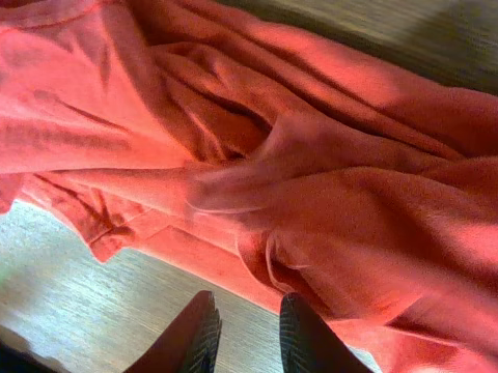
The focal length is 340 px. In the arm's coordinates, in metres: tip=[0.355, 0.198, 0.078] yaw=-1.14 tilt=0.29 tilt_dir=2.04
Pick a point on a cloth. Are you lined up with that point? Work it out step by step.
Cloth: at (232, 148)
Going straight down, the gripper lands at: (281, 222)
Offset right in the image ≈ -0.023 m
Offset up in the image ≈ 0.027 m
Image right, in the arm's axes = (cos(yaw), sin(yaw)) = (cos(-1.14), sin(-1.14)) = (0.418, -0.909)
Image up, in the arm's axes = (-sin(yaw), cos(yaw)) = (0.909, 0.418)
Move = offset right × image right + offset up × image up = -0.023 × (0.418, -0.909) + 0.027 × (0.909, 0.418) = (0.015, 0.032) m
New position = tip + move = (0.355, 0.198) + (0.015, 0.032) = (0.370, 0.230) m
Length of the move = √(0.015² + 0.032²) = 0.035 m
Lined up (within 0.02 m)? 0.035 ≥ 0.02, so no
